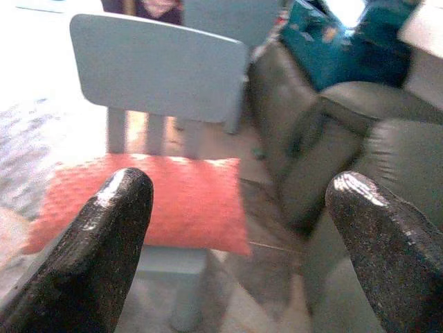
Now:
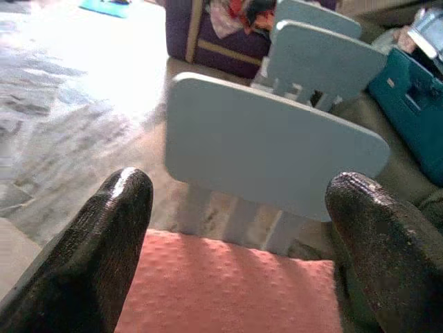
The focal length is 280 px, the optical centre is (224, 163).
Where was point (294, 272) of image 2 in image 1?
[203, 168]
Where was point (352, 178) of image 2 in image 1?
on the gripper
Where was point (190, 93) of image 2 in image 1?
[84, 25]
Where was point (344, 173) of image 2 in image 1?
on the gripper
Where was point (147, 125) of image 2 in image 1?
hidden
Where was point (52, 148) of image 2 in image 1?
[4, 131]
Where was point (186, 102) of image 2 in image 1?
[83, 33]
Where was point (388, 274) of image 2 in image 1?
on the gripper
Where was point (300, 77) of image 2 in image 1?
[214, 31]
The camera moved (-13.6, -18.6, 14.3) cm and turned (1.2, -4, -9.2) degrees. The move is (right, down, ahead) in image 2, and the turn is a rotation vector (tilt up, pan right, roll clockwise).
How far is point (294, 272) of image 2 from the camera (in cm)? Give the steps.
Same point in image 1: (203, 168)
Lens distortion: small
With the camera's turn undone = (203, 168) rotated by (-1.2, 4, 9.2) degrees = (222, 172)
Shift in y = 172 - 272 = -100 px
Pixels from centre = 172 - 163 = 9 px
Depth = (focal length * move down - pixels from centre * move ahead) / shift = (280 * (-18.6) - 9 * 14.3) / (-100) = (-5208 - 128.7) / (-100) = -5336.7 / (-100) = 53.4 cm
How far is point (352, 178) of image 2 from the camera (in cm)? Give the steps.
Same point in image 1: it moves with the camera, so can't triangulate
Depth by eye ~ 9.4 cm
